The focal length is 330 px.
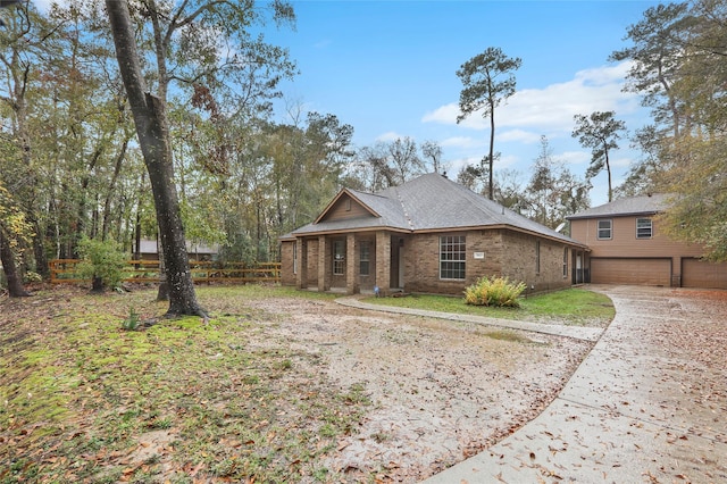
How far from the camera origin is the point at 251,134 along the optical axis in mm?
23531

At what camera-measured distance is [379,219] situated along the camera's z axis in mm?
13633

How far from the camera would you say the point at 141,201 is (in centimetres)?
1184

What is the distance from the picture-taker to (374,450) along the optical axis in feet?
9.20

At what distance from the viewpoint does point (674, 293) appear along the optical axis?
53.0ft

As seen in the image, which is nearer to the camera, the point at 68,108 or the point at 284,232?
the point at 68,108

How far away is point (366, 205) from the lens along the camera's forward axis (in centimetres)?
1445

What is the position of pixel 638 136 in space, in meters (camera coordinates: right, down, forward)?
(20.26, -7.73, 23.97)

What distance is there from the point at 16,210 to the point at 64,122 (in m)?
13.2

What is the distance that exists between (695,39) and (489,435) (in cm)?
1445

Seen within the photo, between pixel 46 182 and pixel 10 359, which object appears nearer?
pixel 10 359

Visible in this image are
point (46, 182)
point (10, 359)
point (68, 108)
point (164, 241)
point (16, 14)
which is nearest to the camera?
point (10, 359)

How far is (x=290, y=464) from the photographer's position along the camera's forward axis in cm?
259

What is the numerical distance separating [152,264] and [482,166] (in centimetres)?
2485

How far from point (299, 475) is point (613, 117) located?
35.4m

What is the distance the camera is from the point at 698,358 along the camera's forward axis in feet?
18.1

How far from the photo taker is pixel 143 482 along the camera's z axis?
239 cm

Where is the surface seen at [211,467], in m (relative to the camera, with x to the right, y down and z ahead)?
(-1.18, 1.76, 2.54)

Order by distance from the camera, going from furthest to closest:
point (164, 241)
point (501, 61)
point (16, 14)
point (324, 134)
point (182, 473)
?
point (324, 134) → point (501, 61) → point (16, 14) → point (164, 241) → point (182, 473)

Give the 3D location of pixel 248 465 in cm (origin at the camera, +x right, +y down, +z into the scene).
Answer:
(-91, 176, 257)

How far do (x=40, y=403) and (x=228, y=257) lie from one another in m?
17.6

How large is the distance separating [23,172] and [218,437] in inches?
409
